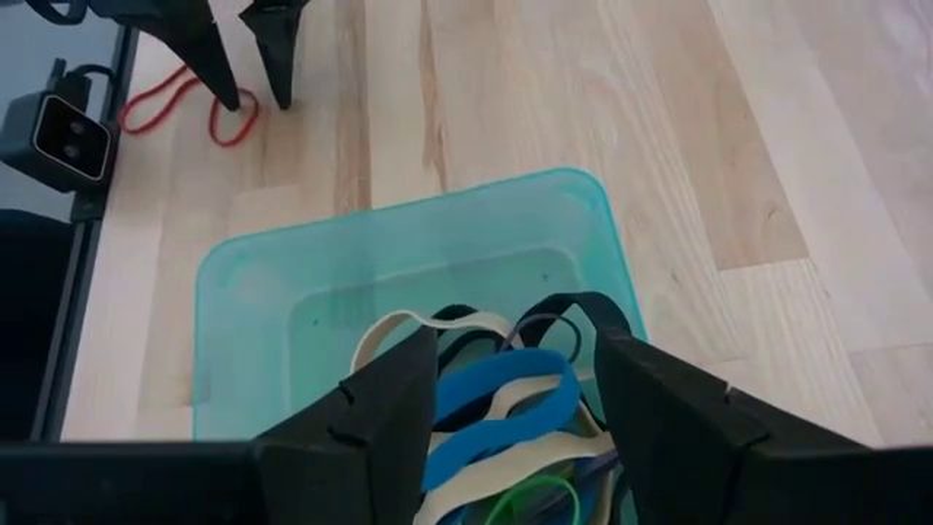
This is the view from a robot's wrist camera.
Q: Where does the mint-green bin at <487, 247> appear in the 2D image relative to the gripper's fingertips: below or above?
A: above
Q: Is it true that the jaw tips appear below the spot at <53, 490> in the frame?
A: no
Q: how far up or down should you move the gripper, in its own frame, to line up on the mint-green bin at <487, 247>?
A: down: 29 mm
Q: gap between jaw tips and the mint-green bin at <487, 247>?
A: roughly 162 mm
